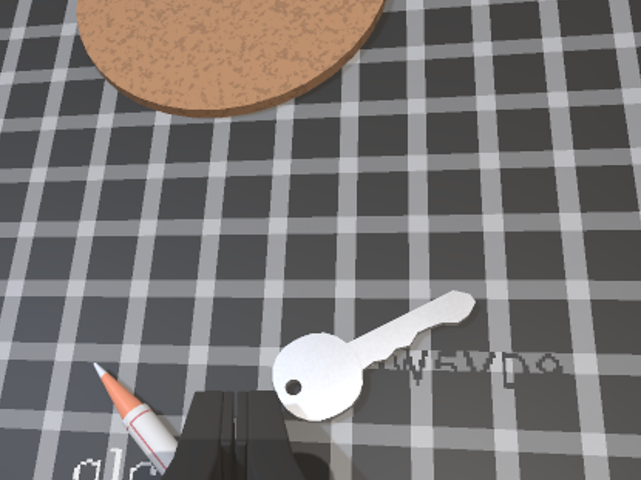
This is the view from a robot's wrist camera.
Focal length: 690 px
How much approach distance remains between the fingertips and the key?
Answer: 8 mm
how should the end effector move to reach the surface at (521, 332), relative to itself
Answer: Right 68 mm, up 19 mm, forward 9 mm
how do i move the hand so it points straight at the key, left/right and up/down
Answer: Right 27 mm, up 12 mm
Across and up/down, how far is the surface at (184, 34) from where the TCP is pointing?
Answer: Left 17 mm, up 90 mm
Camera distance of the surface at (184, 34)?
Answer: 212 mm
